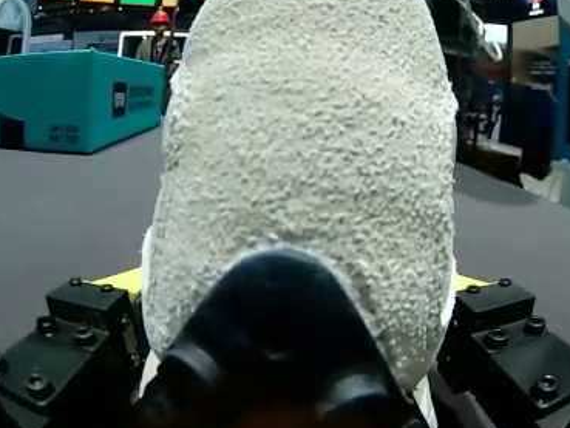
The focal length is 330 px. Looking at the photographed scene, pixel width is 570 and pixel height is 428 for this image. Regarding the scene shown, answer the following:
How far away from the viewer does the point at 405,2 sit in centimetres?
5.8

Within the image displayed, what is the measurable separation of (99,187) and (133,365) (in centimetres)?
24.7

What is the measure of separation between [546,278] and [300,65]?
212 millimetres

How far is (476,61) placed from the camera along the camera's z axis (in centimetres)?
225.2

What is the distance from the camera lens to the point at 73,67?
1.102 ft

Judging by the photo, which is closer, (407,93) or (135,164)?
(407,93)

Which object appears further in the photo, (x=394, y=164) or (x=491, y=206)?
(x=491, y=206)

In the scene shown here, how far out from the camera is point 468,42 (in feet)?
7.03

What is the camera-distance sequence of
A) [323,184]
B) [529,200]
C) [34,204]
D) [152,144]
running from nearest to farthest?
[323,184] < [34,204] < [529,200] < [152,144]

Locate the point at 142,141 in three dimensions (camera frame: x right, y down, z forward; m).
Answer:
(-0.245, -0.115, 0.513)

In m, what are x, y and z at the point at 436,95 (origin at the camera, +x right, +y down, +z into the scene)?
(0.031, -0.024, 0.059)

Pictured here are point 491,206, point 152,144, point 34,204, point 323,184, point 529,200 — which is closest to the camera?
point 323,184

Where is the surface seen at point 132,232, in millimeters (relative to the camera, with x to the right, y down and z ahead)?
(-103, 16, 205)

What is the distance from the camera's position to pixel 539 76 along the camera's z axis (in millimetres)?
2843

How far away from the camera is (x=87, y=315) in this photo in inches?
2.59

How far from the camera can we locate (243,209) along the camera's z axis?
0.191ft

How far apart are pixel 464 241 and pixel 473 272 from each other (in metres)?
0.05

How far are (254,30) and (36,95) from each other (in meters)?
0.46

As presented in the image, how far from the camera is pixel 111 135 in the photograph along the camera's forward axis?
0.45 metres

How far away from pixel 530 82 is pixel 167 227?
4.53 metres

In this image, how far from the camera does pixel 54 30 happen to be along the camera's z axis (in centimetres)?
381.6

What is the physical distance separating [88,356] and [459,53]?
118.03 inches
